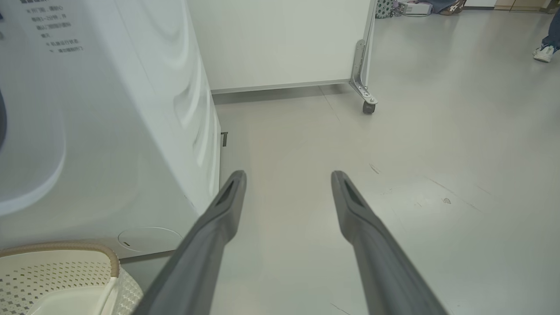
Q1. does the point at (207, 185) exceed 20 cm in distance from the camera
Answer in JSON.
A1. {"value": true}

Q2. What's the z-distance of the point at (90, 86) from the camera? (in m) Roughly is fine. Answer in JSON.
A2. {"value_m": 0.21}

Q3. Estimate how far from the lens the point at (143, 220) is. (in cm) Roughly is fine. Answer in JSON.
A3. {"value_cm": 36}

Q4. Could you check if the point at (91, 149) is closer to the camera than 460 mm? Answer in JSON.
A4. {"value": true}

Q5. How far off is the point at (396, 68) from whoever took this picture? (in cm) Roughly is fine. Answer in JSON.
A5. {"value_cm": 127}

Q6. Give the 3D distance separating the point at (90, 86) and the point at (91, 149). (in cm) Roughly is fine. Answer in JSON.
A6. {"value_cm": 8}

